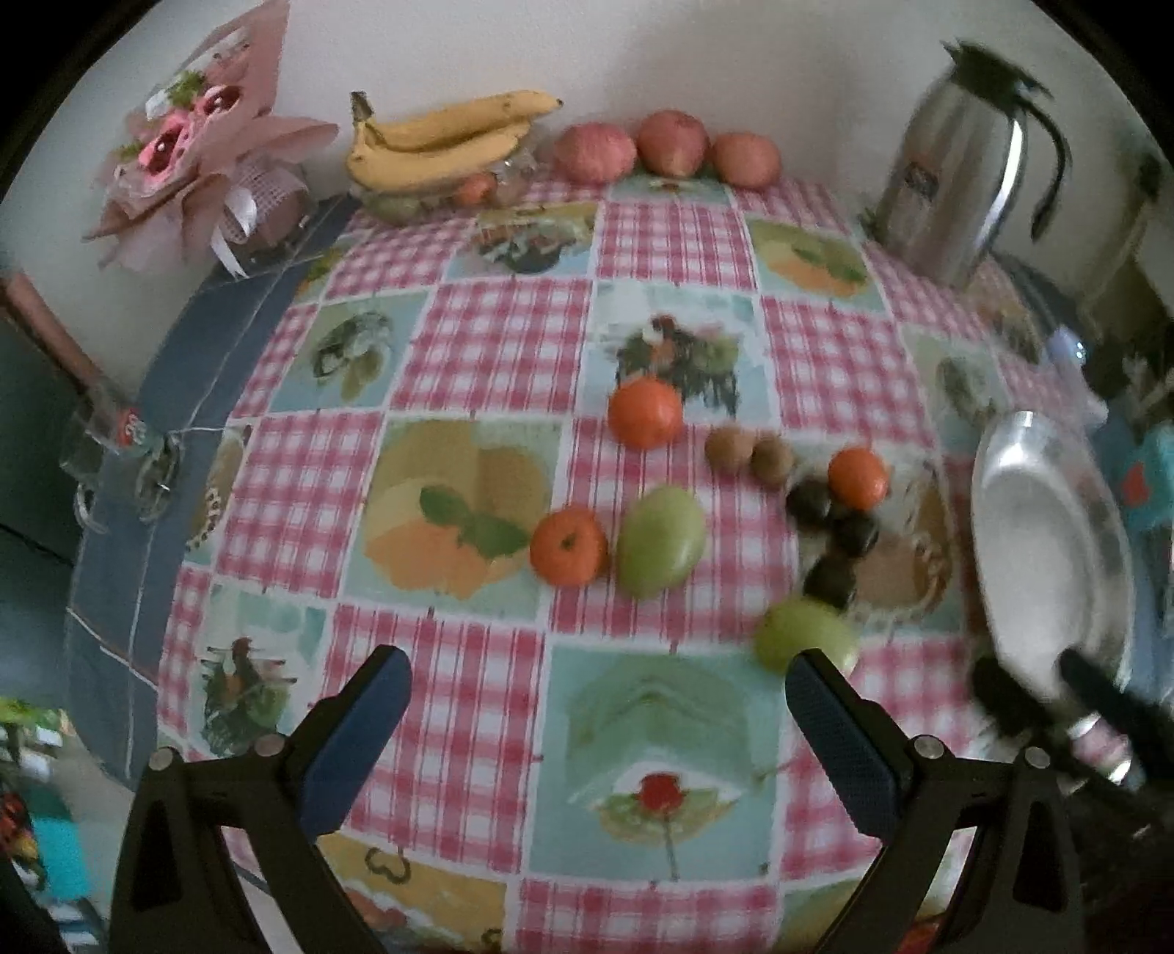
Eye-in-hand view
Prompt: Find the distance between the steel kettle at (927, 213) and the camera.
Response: 0.255 meters

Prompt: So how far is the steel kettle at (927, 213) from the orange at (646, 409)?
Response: 0.358 meters

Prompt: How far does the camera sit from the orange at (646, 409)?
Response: 0.217 meters

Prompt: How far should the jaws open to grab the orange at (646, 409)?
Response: 0.038 meters

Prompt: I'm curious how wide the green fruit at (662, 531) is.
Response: 0.039 meters

